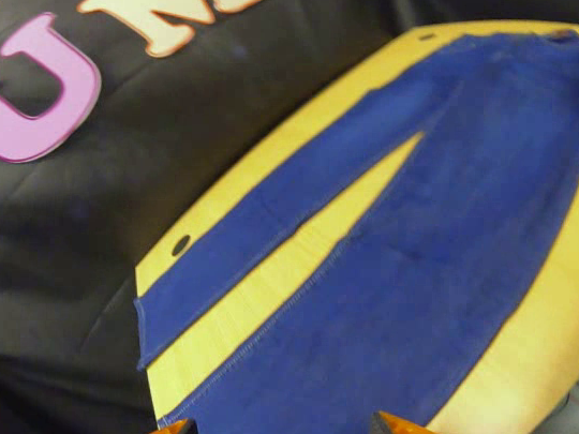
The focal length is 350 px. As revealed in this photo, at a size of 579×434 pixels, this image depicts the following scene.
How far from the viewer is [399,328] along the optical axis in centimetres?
24.9

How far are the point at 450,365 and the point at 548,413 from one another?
84mm

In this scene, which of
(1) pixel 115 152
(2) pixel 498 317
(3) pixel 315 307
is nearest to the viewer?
(2) pixel 498 317

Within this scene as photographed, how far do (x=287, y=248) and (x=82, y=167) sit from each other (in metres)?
0.484

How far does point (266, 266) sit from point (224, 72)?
0.514 m

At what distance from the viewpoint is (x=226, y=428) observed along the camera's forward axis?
0.264m

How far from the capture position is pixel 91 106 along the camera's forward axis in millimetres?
569

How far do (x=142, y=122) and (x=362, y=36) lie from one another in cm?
57.7

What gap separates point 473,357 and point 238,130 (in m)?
0.691

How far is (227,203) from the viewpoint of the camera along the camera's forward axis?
65.1 centimetres

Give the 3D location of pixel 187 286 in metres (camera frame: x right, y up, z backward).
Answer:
(-0.164, -0.122, -0.518)

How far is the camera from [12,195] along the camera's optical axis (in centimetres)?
52.8

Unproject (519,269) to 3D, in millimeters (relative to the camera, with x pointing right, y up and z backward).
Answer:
(178, -36, -220)

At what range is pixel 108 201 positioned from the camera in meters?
0.665

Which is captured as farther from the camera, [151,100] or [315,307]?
[151,100]

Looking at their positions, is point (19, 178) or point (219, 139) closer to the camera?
point (19, 178)

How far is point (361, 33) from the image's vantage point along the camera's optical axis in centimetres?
74.7

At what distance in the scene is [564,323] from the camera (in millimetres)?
167

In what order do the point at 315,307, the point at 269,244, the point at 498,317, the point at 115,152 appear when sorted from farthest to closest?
the point at 115,152 → the point at 269,244 → the point at 315,307 → the point at 498,317

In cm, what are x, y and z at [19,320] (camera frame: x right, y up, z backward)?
(-62.5, -23.2, -57.7)

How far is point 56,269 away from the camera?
62.2 cm

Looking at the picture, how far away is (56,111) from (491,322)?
0.744 m

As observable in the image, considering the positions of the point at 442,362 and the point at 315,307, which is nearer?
the point at 442,362
